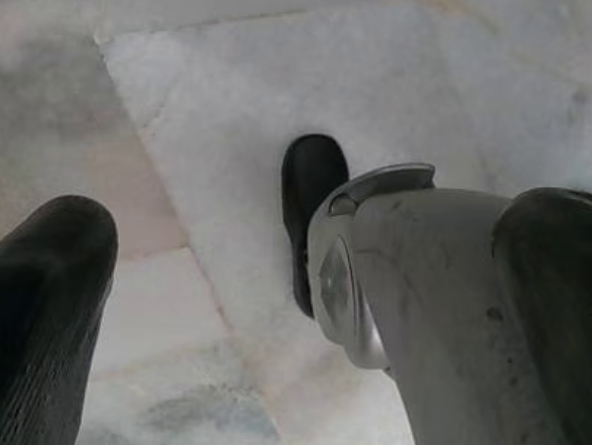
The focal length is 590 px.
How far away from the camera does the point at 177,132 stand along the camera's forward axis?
22.14 inches

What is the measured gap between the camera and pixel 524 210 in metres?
0.098

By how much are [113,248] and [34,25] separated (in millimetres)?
520

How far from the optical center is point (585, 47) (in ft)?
1.908

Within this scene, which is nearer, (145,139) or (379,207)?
(379,207)

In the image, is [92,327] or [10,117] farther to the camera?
[10,117]

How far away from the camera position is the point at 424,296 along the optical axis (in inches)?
6.75

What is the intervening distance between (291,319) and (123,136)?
0.811 feet

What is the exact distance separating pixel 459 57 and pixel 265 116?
196 millimetres

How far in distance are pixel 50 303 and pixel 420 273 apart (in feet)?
0.432

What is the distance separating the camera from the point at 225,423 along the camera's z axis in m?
0.620

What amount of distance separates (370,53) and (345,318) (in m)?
0.328

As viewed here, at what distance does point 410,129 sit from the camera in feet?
1.914

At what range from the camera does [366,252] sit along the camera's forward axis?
27.0 centimetres

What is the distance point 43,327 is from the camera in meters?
0.066

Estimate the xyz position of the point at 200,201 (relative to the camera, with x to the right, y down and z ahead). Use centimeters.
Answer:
(-9.3, -2.1, 57.7)

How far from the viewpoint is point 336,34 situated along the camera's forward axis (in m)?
0.561

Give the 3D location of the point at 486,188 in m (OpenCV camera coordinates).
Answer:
(0.190, -0.034, 0.601)

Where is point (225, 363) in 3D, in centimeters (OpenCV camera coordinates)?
(-7.2, 14.4, 60.6)

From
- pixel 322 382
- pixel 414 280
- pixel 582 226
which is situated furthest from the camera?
pixel 322 382

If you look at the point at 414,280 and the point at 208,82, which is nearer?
the point at 414,280

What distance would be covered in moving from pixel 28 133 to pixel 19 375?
0.547 m

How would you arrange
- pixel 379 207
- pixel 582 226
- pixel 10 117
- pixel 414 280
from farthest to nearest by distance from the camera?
pixel 10 117
pixel 379 207
pixel 414 280
pixel 582 226
